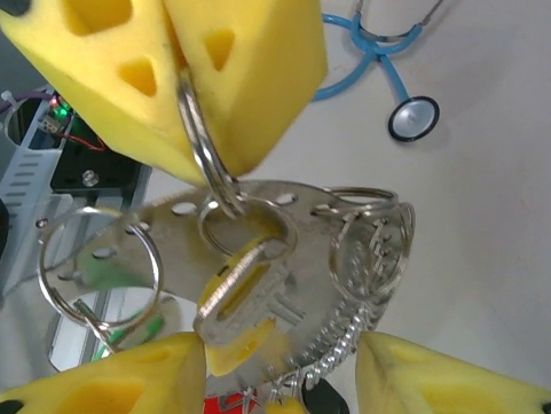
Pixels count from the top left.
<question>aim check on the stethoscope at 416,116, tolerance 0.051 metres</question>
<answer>No</answer>
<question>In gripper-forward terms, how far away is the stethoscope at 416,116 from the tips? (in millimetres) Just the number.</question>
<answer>310</answer>
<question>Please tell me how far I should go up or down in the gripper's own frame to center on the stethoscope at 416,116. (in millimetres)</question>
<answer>down: 43</answer>
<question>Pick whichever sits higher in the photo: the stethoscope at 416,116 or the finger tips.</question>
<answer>The stethoscope at 416,116</answer>
